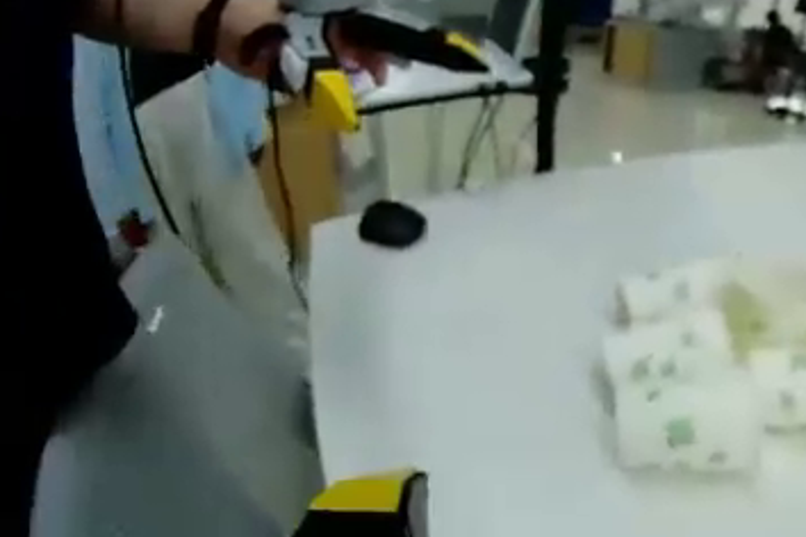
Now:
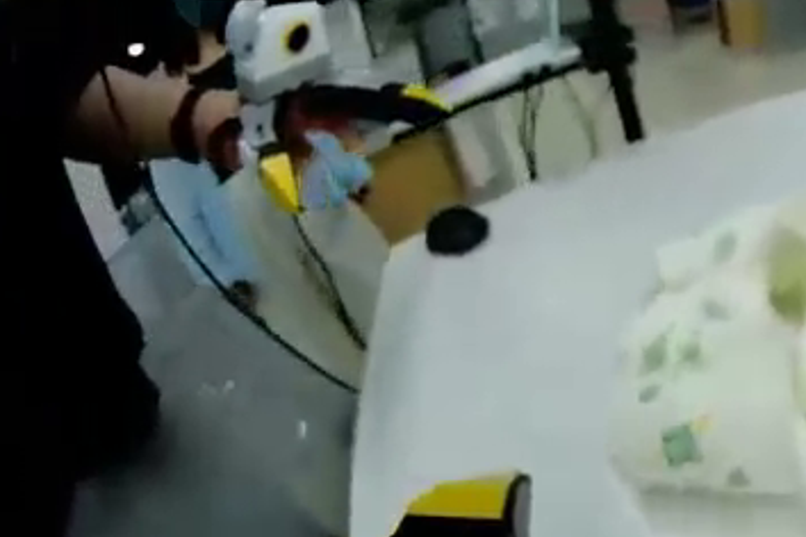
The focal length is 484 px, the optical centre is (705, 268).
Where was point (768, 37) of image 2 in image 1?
[652, 74]
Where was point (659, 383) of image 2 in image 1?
[658, 389]
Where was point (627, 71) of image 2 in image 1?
[556, 100]
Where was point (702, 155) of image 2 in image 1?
[621, 198]
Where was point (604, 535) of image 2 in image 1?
[600, 507]
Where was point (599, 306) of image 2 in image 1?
[553, 322]
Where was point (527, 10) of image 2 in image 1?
out of view
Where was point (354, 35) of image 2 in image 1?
out of view
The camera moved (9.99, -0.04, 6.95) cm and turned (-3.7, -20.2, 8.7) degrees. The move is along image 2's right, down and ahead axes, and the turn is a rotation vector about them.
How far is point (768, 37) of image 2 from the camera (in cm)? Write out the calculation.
In image 1: (652, 74)
Lens distortion: too large to triangulate
Depth: about 465.0 cm
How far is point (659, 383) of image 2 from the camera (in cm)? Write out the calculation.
In image 1: (658, 389)
Lens distortion: small
Corrected for the turn = (658, 389) rotated by (3.7, 20.2, -8.7) degrees = (848, 352)
Parallax in x = 848 - 659 = 189 px
Pixels from centre = 848 - 705 = 143 px
Depth = (focal length * move right - pixels from centre * move ahead) / parallax = (484 * 9.99 - 143 * 6.95) / 189 = (4835.16 - 993.85) / 189 = 3841.31 / 189 = 20.3 cm
